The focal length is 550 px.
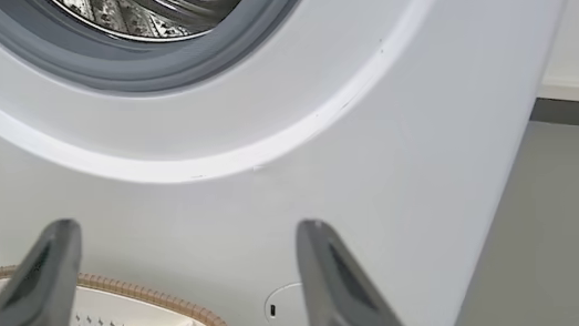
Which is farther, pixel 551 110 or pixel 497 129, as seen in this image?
pixel 551 110

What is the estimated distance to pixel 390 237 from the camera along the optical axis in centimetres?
46.4

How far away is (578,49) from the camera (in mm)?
965

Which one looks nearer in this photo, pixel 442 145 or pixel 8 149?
pixel 442 145

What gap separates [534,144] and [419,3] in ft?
2.260

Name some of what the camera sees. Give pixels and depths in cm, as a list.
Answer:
- grey rubber gasket [94,61]: 44.4 cm

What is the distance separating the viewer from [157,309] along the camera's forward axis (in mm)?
477

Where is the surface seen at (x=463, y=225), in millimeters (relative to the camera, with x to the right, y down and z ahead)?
(128, 48, 444)

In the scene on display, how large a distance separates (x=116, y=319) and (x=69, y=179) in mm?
144

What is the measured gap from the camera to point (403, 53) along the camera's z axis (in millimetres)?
373

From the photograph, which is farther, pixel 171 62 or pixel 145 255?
pixel 145 255

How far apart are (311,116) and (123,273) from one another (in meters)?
0.279

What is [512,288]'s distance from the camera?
28.21 inches

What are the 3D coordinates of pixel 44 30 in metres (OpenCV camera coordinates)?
(-0.211, -0.116, 0.451)

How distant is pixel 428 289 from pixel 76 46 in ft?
1.202

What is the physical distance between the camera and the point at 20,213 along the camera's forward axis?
54.3cm

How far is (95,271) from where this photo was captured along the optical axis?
22.42 inches

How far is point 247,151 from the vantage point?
45.4 cm
